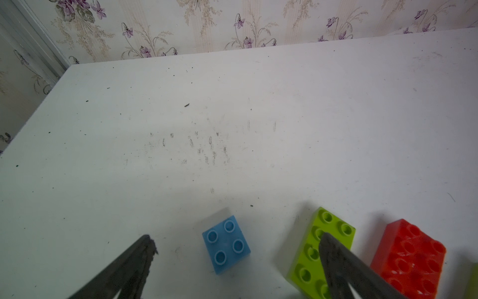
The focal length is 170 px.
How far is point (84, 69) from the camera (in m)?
0.341
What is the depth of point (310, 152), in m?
0.212
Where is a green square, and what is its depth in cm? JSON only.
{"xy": [306, 275], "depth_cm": 12.7}
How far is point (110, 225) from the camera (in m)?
0.168
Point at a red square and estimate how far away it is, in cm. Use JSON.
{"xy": [409, 258], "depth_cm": 13.2}
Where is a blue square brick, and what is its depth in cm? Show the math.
Position in the image: (224, 240)
Endpoints: (208, 252), (243, 236)
Apparent size = sqrt((243 - 208)^2 + (252 - 236)^2) = 38 px
Physical size: about 3.1 cm
Depth = focal length * physical size / apparent size = 170 * 3.1 / 38 = 13.9 cm
